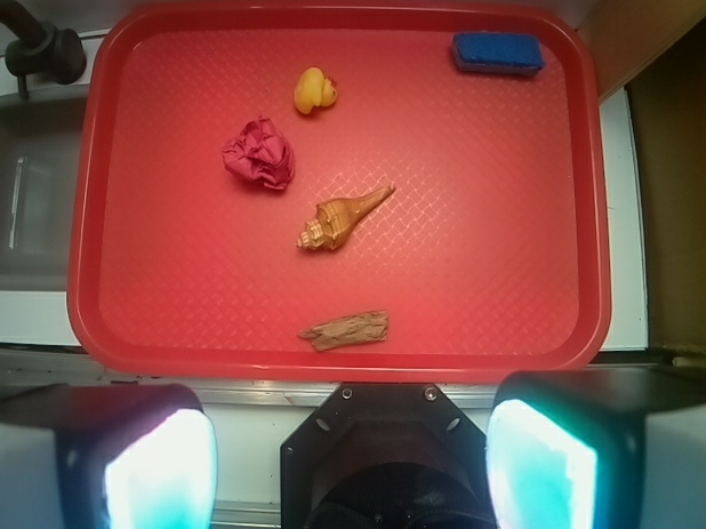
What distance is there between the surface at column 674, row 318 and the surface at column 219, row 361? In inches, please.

Around 14 inches.

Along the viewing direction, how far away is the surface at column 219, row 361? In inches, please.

Depth: 11 inches.

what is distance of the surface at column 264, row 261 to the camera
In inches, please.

It's 12 inches away.

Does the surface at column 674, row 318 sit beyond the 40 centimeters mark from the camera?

Nope

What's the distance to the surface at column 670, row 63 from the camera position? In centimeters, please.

27 centimeters from the camera.

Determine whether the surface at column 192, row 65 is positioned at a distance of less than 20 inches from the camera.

Yep

